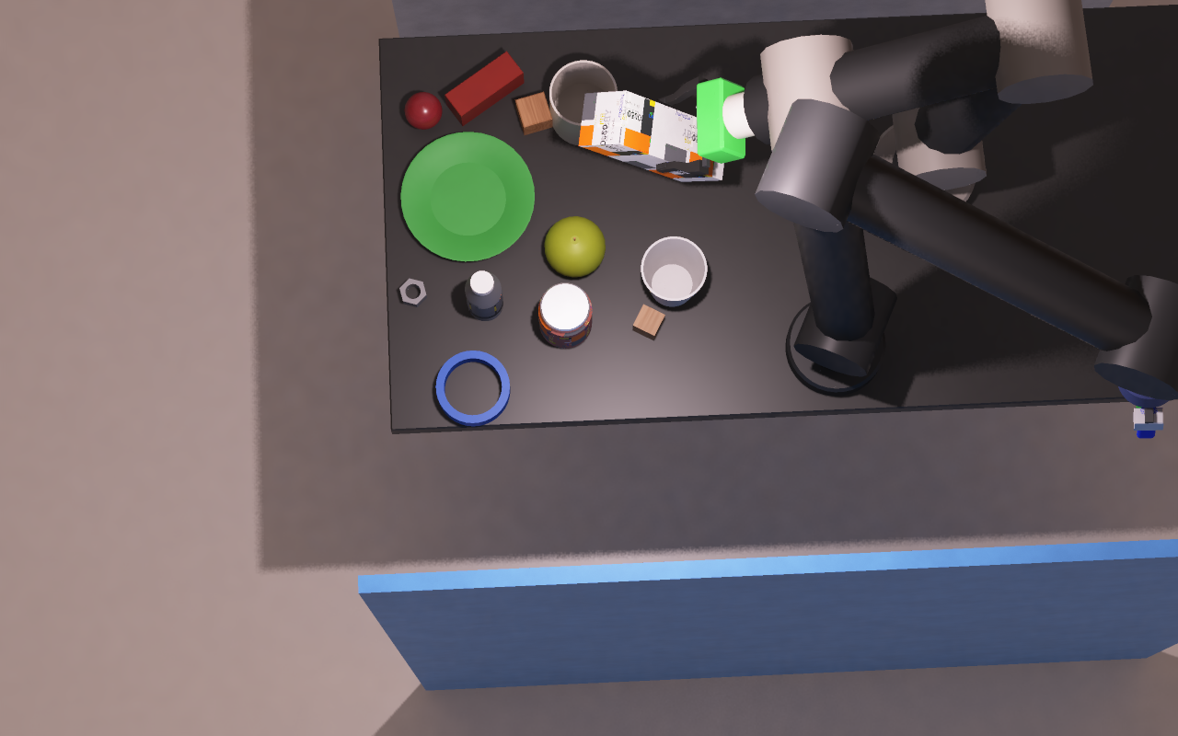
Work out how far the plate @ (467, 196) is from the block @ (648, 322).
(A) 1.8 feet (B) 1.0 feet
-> B
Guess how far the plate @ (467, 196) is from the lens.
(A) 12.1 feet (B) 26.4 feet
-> A
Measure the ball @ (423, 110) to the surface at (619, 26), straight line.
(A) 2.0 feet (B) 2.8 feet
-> B
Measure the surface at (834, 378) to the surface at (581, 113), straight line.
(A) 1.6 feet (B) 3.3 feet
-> A
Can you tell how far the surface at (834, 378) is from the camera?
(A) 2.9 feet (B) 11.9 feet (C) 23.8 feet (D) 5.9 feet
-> B
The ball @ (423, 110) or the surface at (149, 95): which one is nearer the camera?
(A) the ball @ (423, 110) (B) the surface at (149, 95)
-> A
